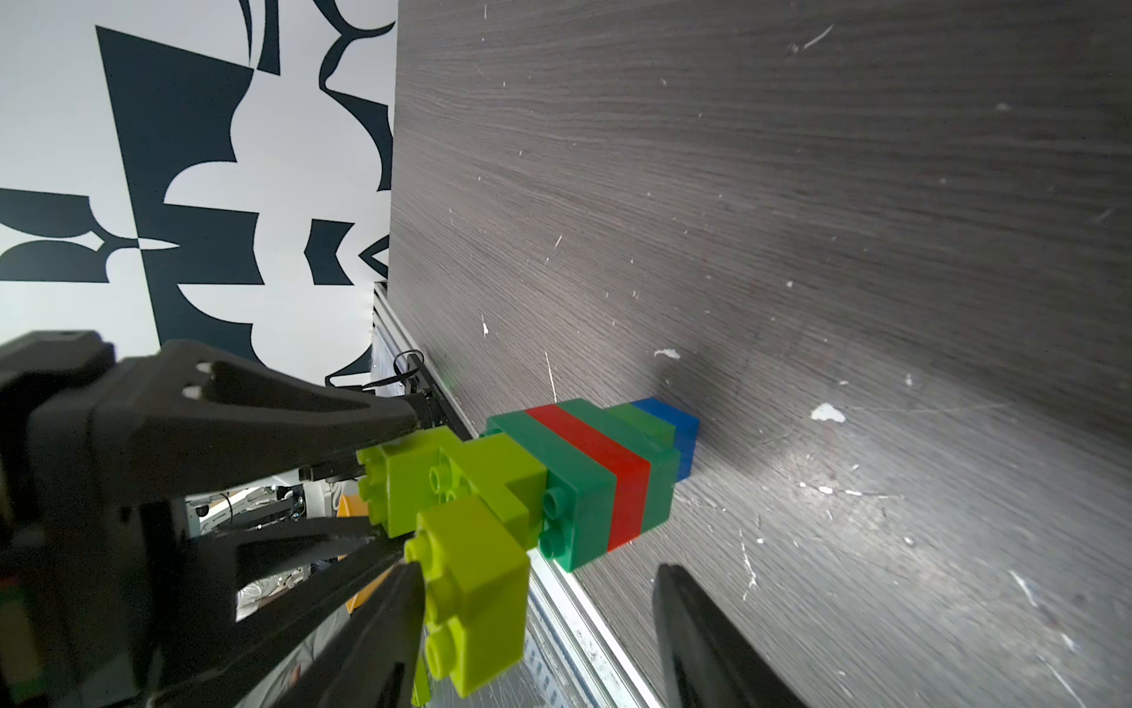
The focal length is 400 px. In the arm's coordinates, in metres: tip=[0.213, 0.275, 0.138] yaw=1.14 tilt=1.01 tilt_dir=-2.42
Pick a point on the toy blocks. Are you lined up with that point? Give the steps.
Toy blocks: pixel (588, 485)
Spot straight below the gripper: (799, 469)
Offset right in the image ≈ -0.029 m
Offset up in the image ≈ 0.004 m
Image right, in the arm's axes = (cos(yaw), sin(yaw)) = (cos(1.14), sin(1.14)) = (0.418, 0.909)
Image up, in the arm's axes = (-sin(yaw), cos(yaw)) = (-0.909, 0.418)
Move = offset right × image right + offset up × image up = -0.029 × (0.418, 0.909) + 0.004 × (-0.909, 0.418) = (-0.016, -0.025) m
Goal = tip + move = (0.213, 0.275) + (-0.016, -0.025) = (0.197, 0.250) m
Length of the move = √((-0.016)² + (-0.025)²) = 0.030 m
Lined up (within 0.02 m)? 0.030 ≥ 0.02, so no
